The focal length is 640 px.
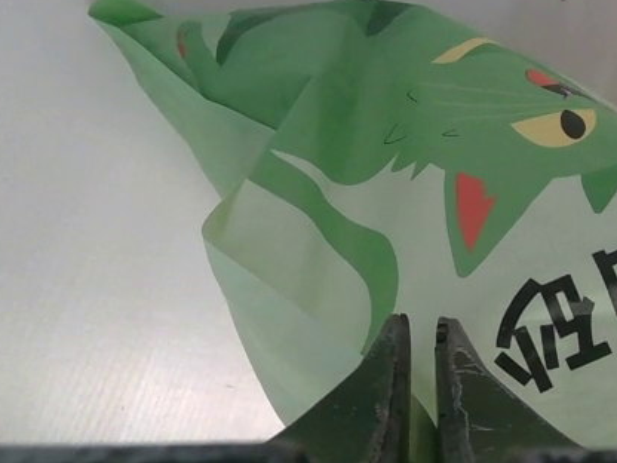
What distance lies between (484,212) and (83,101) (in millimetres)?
182

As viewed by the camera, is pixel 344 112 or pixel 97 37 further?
pixel 97 37

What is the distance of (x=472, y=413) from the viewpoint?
8.4 centimetres

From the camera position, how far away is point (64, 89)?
275 mm

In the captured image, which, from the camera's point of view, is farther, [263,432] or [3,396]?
[263,432]

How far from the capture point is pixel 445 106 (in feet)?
0.62

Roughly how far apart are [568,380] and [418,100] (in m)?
0.10

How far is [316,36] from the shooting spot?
0.742ft

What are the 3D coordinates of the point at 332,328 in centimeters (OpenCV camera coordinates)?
(0.7, 2.5, 16.8)

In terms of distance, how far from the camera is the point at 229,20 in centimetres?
25.5

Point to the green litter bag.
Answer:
(438,149)

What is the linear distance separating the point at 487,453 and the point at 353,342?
95 millimetres

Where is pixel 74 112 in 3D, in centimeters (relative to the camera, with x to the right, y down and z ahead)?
(-9.1, -4.7, 27.8)

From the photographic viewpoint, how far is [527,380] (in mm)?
149

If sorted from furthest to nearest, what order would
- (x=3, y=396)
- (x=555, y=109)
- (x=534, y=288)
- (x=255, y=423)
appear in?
(x=255, y=423) → (x=3, y=396) → (x=555, y=109) → (x=534, y=288)

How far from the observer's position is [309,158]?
19.5cm

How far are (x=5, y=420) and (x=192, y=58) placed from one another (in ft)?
0.57

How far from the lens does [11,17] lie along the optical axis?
26.6 centimetres
